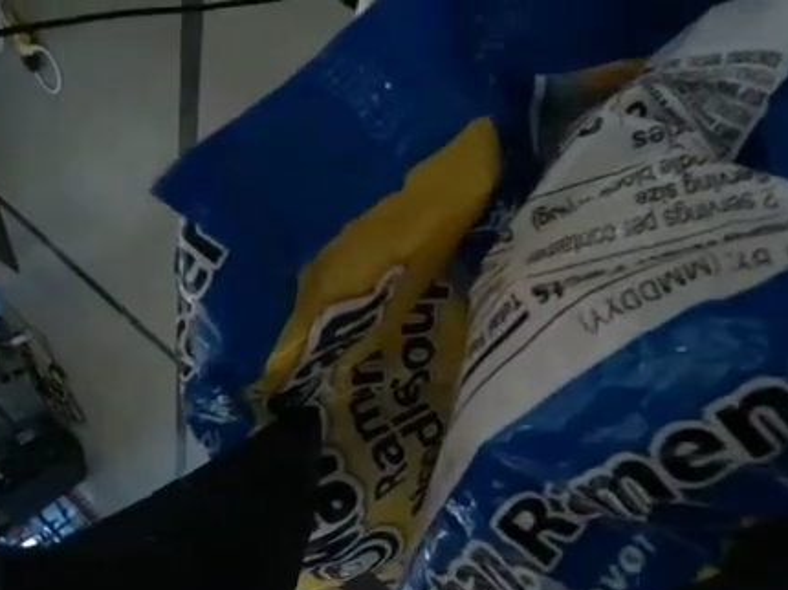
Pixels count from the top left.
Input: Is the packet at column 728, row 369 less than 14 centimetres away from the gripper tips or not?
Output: Yes
